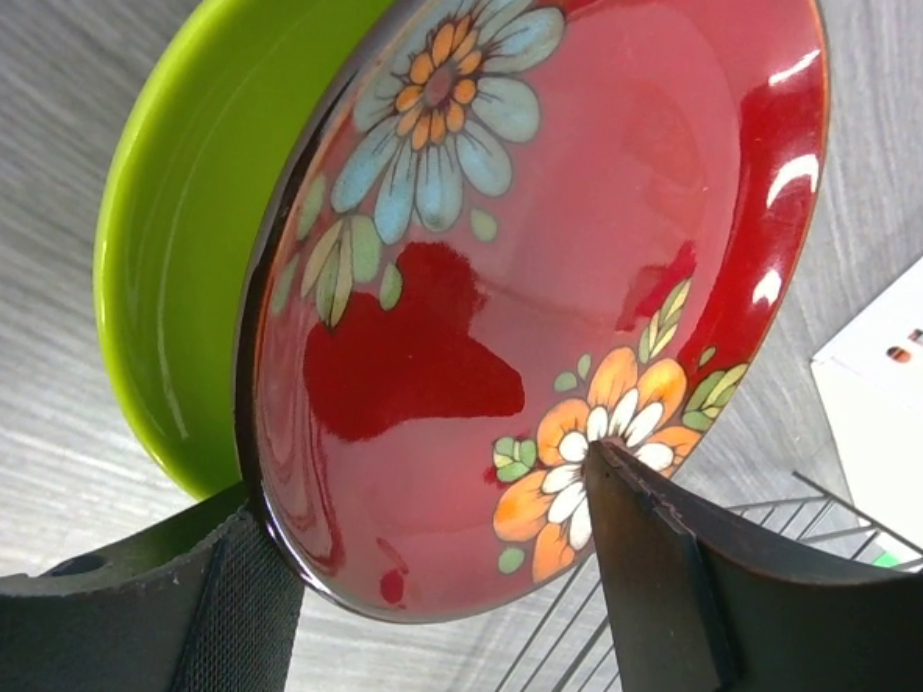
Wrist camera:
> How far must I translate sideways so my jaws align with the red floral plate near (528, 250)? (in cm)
Right by 1.6 cm.
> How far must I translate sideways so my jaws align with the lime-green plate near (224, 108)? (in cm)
Left by 3.9 cm.
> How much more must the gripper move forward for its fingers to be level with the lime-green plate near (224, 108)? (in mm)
~20 mm.
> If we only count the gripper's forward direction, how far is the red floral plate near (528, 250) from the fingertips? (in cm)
~2.8 cm.
